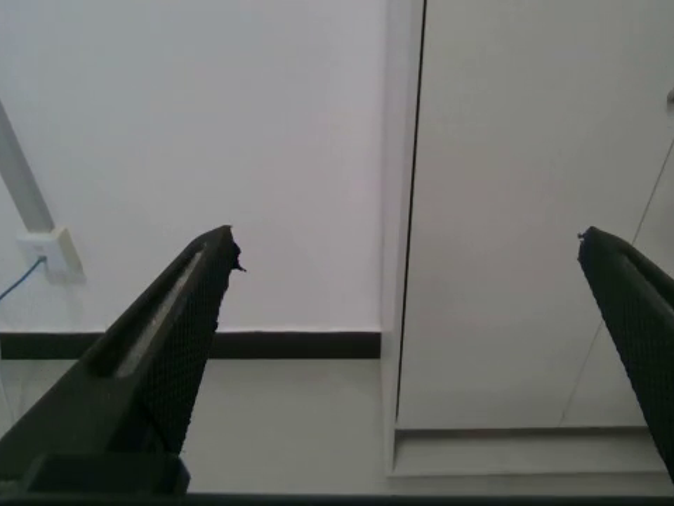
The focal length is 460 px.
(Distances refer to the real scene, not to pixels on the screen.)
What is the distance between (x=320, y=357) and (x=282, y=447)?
162 mm

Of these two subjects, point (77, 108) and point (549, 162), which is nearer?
point (549, 162)

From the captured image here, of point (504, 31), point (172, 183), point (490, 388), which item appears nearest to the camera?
point (504, 31)

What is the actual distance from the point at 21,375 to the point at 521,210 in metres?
0.840

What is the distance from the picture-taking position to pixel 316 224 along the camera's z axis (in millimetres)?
666

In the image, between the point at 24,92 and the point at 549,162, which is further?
the point at 24,92

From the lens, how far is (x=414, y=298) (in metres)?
0.445

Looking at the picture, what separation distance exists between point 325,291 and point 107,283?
0.338m

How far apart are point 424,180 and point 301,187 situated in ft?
0.959

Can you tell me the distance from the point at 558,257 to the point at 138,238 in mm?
570

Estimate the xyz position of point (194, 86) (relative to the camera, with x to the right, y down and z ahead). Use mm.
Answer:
(-175, -205, 578)

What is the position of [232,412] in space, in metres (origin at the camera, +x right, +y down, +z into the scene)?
(-0.166, 0.252, 0.734)

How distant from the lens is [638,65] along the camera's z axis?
32.2cm

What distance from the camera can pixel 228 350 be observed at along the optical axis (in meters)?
0.785

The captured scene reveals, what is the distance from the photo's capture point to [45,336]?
31.10 inches

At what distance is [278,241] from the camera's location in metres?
0.686

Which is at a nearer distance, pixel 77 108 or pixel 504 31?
pixel 504 31

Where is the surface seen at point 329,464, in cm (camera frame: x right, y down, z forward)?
(-1.2, 30.9, 66.6)

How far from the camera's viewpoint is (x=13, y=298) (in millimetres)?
760

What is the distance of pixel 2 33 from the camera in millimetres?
556

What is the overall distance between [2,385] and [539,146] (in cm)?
87.8

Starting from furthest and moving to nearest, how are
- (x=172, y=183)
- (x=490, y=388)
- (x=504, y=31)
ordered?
(x=172, y=183)
(x=490, y=388)
(x=504, y=31)

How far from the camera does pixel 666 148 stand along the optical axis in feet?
1.164
